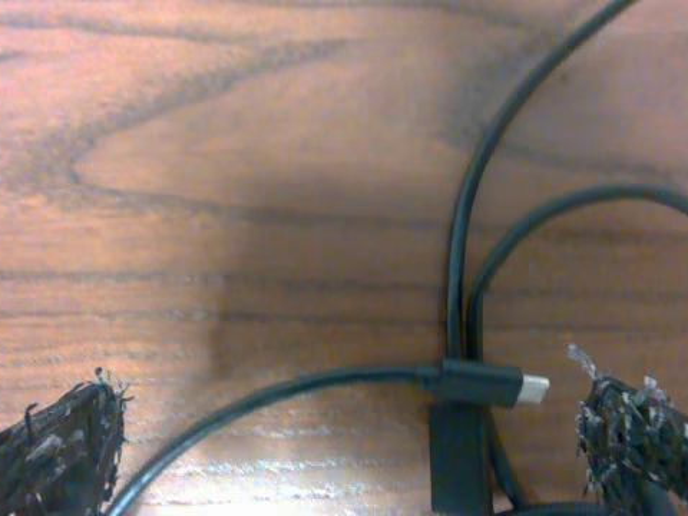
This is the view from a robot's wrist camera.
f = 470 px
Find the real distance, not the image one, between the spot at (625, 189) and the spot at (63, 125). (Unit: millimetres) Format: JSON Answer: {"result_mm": 182}
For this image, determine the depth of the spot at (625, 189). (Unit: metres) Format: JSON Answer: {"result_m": 0.14}
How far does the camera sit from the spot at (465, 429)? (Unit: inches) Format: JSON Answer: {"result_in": 5}
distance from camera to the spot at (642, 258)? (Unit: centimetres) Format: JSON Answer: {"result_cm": 14}
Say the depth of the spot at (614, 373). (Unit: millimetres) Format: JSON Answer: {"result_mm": 134}
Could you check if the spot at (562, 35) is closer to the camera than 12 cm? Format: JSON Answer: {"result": false}
